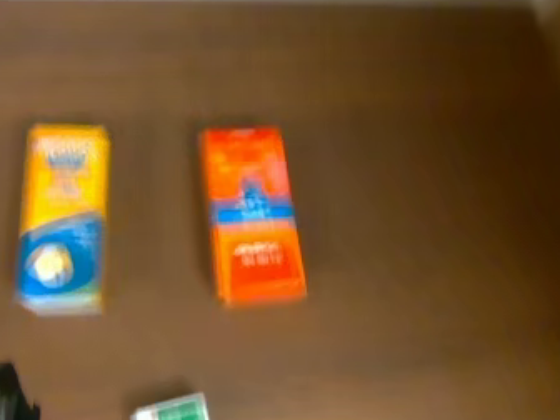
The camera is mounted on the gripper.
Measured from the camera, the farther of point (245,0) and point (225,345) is point (245,0).
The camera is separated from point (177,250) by 0.482 metres.
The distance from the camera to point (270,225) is 0.465 metres.
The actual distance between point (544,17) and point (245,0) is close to 0.390 metres.
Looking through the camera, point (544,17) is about 0.685 metres away.
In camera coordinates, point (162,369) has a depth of 0.444 metres.
